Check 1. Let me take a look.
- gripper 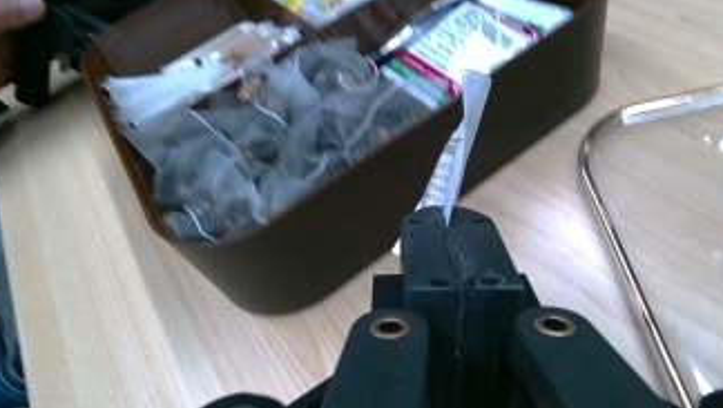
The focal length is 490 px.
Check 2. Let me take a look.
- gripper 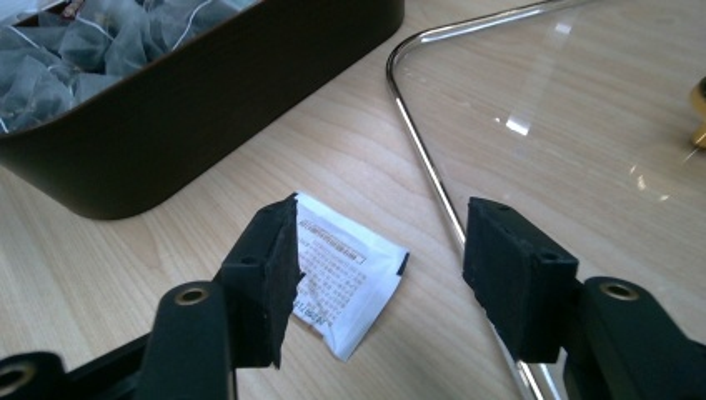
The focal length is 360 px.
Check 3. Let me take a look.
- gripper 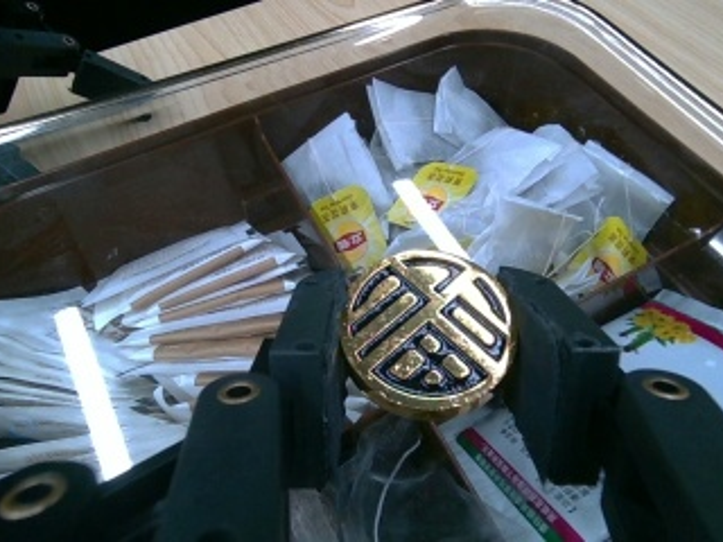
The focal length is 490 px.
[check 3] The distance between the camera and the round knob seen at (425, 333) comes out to 0.090 m.
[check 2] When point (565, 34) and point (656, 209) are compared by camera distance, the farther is point (565, 34).
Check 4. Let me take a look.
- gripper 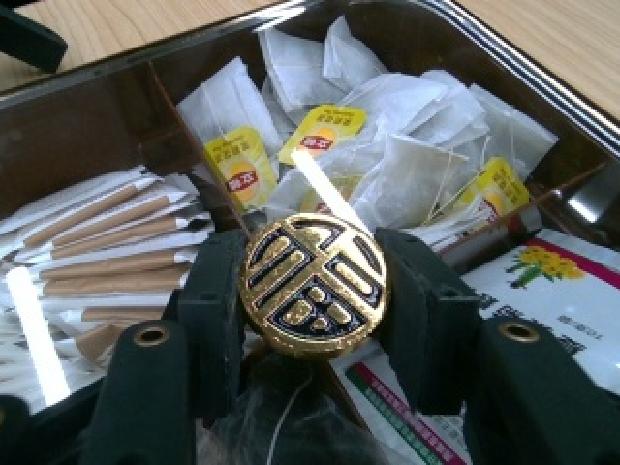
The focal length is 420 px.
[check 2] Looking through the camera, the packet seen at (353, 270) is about 0.150 m away.
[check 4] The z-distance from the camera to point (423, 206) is 0.158 m.
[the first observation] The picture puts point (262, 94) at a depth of 0.254 m.
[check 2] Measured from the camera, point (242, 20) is 0.161 m away.
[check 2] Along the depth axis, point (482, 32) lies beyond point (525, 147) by 0.053 m.
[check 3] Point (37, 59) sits 0.240 m from the camera.
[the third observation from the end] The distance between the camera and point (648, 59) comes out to 0.202 m.
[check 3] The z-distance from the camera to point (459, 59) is 0.217 m.
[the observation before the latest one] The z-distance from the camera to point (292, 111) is 0.200 m.
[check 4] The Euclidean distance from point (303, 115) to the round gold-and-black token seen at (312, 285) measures 0.105 m.
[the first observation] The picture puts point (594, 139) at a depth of 0.247 m.
